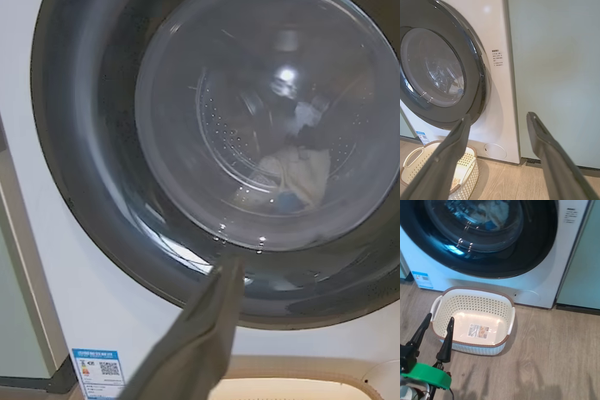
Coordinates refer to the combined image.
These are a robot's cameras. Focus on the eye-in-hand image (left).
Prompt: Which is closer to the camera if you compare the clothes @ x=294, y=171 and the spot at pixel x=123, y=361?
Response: The clothes @ x=294, y=171.

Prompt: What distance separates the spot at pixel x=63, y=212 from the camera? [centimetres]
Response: About 57.0 centimetres.

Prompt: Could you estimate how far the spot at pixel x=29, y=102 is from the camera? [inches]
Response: About 20.3 inches.

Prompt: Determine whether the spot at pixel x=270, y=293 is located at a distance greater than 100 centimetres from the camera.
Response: No.

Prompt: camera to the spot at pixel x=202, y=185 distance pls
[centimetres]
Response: About 53.2 centimetres.

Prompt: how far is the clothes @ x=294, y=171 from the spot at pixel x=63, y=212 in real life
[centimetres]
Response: About 28.1 centimetres.

